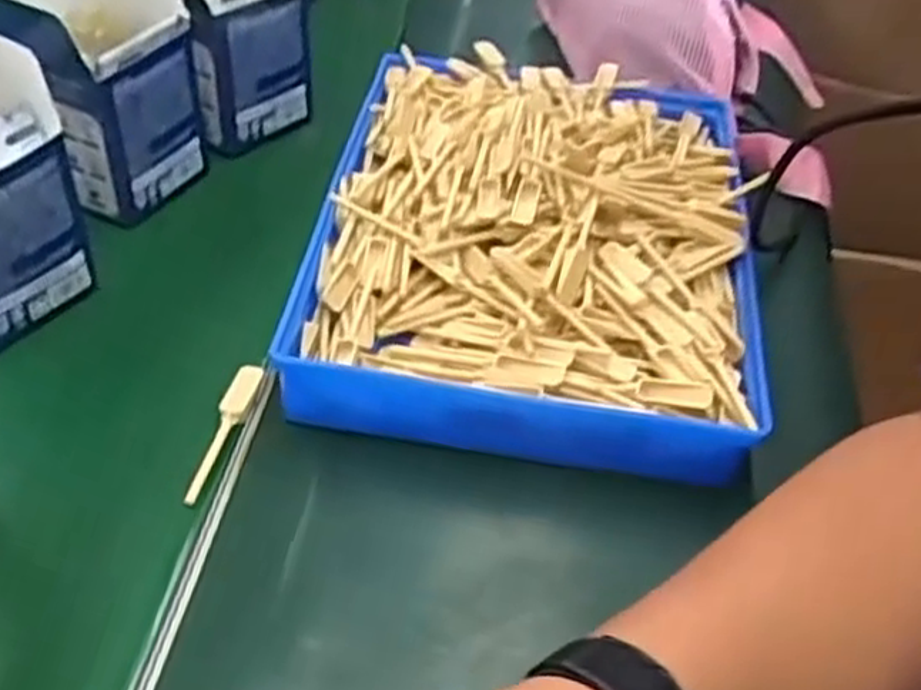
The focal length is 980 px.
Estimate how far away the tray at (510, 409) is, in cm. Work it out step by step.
Edge pixels: (270, 346), (764, 346)
Real size ≈ 27.9 cm
Size in pixels = 764 - 270 = 494 px
Depth = focal length × real size / size in pixels = 980 × 27.9 / 494 = 55.3 cm
